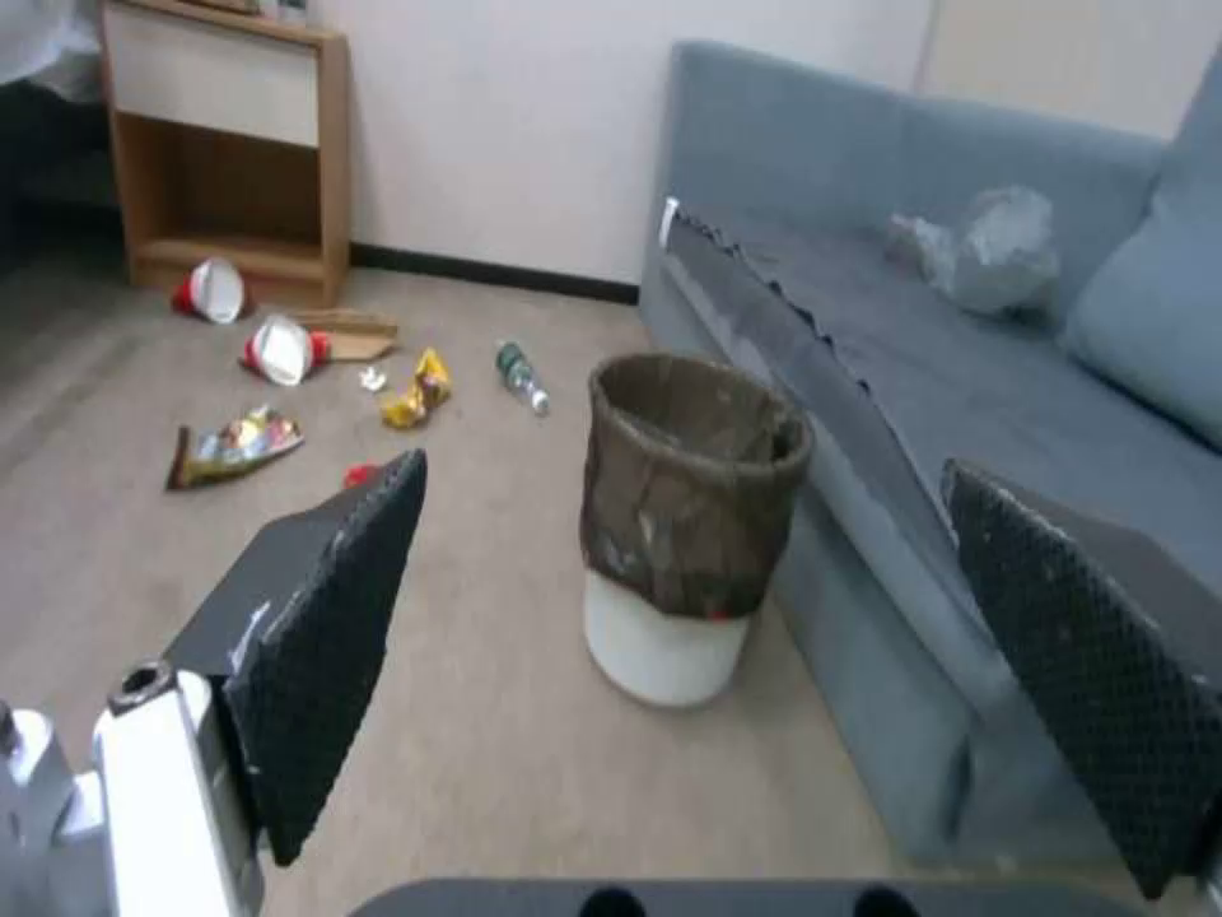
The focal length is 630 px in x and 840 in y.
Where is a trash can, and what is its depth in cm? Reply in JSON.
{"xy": [688, 510], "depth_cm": 61.1}
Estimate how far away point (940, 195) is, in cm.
143.4
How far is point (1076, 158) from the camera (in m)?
1.124
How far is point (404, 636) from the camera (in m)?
0.736
